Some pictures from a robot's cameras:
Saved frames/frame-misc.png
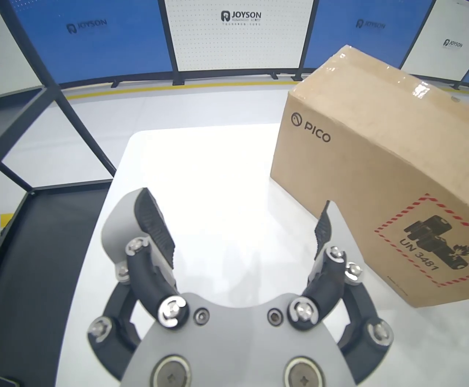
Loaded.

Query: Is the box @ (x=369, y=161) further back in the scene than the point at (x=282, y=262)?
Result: no
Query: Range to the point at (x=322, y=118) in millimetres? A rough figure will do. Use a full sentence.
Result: The distance from the camera to the point at (x=322, y=118) is 203 mm.
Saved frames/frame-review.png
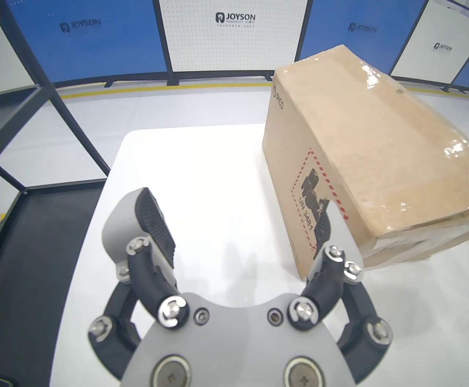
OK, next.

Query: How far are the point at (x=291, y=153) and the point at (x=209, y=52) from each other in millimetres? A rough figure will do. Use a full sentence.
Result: The straight-line distance between the point at (x=291, y=153) and the point at (x=209, y=52) is 2258 mm.
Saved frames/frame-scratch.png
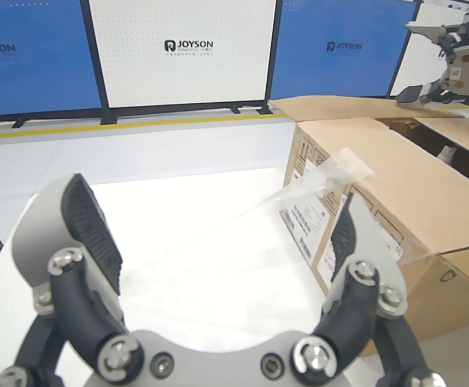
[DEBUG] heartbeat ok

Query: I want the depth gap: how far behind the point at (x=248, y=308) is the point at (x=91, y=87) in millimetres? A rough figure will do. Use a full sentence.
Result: The front-to-back separation from the point at (x=248, y=308) back to the point at (x=91, y=87) is 1702 mm.
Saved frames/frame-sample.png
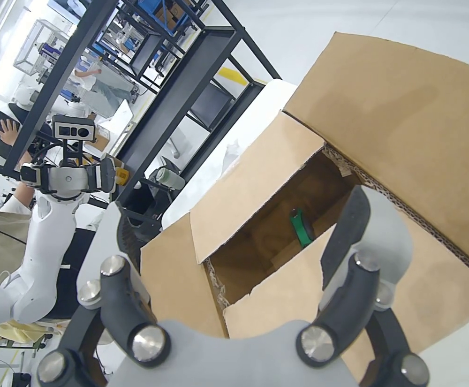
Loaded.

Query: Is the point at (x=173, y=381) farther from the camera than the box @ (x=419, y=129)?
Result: no
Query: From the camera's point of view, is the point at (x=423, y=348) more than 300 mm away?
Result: no
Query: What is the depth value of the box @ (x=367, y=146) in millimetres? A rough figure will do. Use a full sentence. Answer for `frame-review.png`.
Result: The range from the camera to the box @ (x=367, y=146) is 170 mm.
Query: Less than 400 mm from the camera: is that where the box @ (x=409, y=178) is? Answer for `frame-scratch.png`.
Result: yes
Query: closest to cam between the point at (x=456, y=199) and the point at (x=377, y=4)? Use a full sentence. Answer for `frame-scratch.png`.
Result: Looking at the point at (x=456, y=199) and the point at (x=377, y=4), what sits nearer the lens is the point at (x=456, y=199).
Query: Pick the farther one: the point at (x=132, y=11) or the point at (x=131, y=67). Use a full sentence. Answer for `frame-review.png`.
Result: Measured from the camera, the farther of the point at (x=132, y=11) and the point at (x=131, y=67) is the point at (x=131, y=67).
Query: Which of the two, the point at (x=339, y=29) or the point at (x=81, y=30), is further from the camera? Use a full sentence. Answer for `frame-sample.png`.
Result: In terms of distance to the camera, between the point at (x=339, y=29) and the point at (x=81, y=30) the larger belongs to the point at (x=339, y=29).
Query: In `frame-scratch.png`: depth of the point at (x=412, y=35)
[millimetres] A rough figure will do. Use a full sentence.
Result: Measured from the camera, the point at (x=412, y=35) is 2582 mm away.
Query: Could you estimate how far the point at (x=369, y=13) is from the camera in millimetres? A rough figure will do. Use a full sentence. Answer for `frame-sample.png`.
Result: Along the camera's viewing axis, the point at (x=369, y=13) is 1236 mm out.
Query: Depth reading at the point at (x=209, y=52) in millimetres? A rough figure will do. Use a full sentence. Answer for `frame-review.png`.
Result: The scene depth at the point at (x=209, y=52) is 1882 mm.
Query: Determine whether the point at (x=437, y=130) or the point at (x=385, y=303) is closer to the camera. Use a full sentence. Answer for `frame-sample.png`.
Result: Of the point at (x=385, y=303) and the point at (x=437, y=130), the one nearer the lens is the point at (x=385, y=303).
